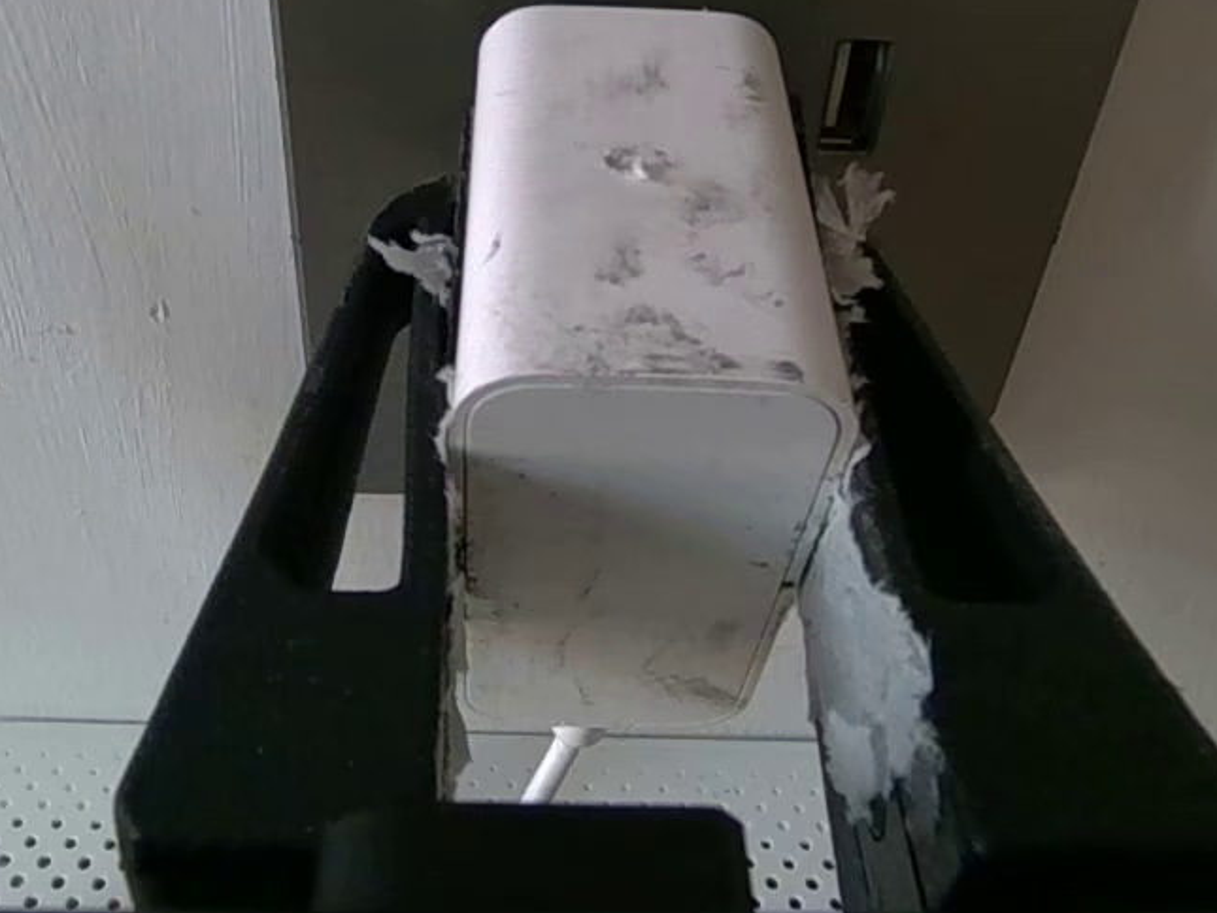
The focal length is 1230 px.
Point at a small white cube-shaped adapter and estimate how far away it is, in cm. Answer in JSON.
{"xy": [650, 429], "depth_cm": 8.7}
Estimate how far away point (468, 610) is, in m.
0.100
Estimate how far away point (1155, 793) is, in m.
0.066
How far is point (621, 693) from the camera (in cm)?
10.8
